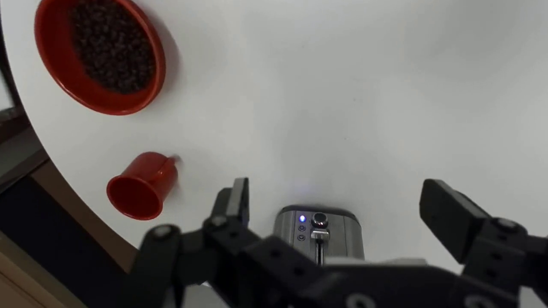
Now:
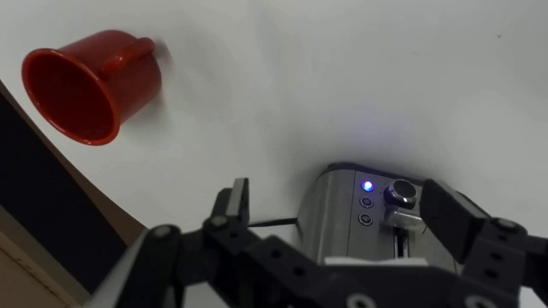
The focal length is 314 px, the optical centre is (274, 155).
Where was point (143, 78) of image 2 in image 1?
[169, 177]
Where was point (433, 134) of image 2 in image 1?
[333, 185]
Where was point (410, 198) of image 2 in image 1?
[324, 222]
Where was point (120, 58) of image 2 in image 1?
[161, 172]
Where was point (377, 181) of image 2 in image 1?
[307, 214]
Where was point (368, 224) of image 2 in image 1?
[303, 240]
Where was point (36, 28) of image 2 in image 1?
[99, 155]
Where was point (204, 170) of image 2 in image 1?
hidden
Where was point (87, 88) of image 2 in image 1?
[135, 186]
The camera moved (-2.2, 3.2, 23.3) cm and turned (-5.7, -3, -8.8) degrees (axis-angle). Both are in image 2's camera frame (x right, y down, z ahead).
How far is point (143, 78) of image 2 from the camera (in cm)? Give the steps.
Match in image 1: (169, 177)
Lens distortion: small
Corrected for the turn = (169, 177) rotated by (5.7, 3, 8.8) degrees = (187, 131)
Shift in y = 131 - 78 = 53 px
Pixels from centre = 131 - 155 = -24 px
Depth = (focal length · move down - pixels from centre · move ahead) / shift = (314 · 3.2 - (-24) · 23.3) / 53 = (1004.8 - (-559.2)) / 53 = 1564 / 53 = 29.5 cm
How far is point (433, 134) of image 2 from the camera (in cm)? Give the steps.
Match in image 1: (333, 185)
Lens distortion: small
Corrected for the turn = (333, 185) rotated by (5.7, 3, 8.8) degrees = (347, 164)
Shift in x = 347 - 433 = -86 px
Pixels from centre = 347 - 274 = 73 px
Depth = (focal length · move right - pixels from centre · move ahead) / shift = (314 · (-2.2) - 73 · 23.3) / (-86) = (-690.8 - 1700.9) / (-86) = -2391.7 / (-86) = 27.8 cm
